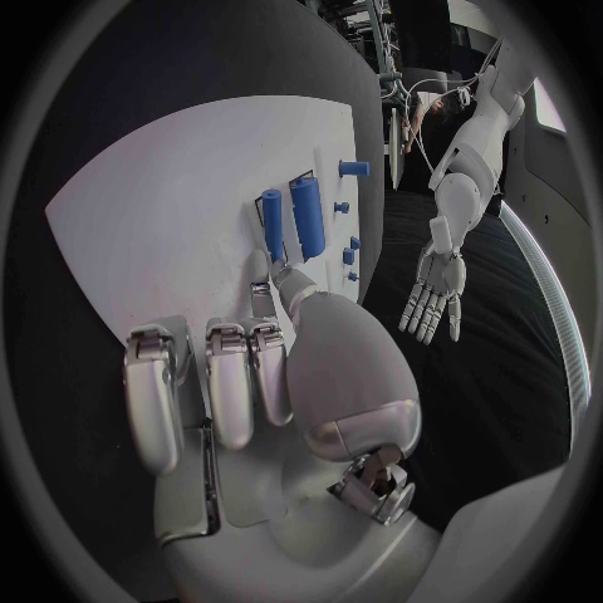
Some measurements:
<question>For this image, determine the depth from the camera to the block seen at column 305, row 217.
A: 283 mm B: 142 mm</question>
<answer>B: 142 mm</answer>
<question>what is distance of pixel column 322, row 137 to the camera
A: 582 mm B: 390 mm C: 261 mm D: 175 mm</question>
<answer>D: 175 mm</answer>
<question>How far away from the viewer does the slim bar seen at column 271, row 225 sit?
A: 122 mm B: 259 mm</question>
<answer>A: 122 mm</answer>
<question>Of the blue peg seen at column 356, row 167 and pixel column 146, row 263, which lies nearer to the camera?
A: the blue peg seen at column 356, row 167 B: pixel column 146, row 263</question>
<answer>B: pixel column 146, row 263</answer>
